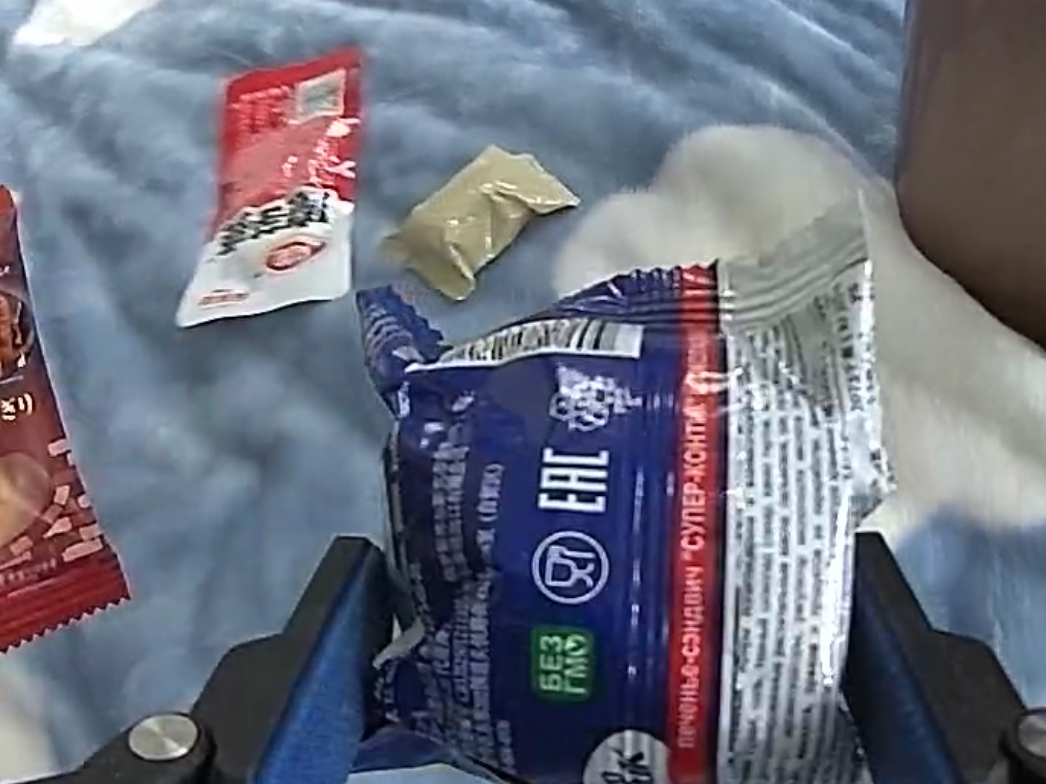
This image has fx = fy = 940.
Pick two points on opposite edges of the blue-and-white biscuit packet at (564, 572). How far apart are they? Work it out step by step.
Physical size ≈ 5.2 cm
Edges: (395, 575), (855, 568)
Apparent size = sqrt((855 - 395)^2 + (575 - 568)^2) = 460 px
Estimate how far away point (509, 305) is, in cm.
28.3
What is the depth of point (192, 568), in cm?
24.9
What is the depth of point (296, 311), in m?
0.30
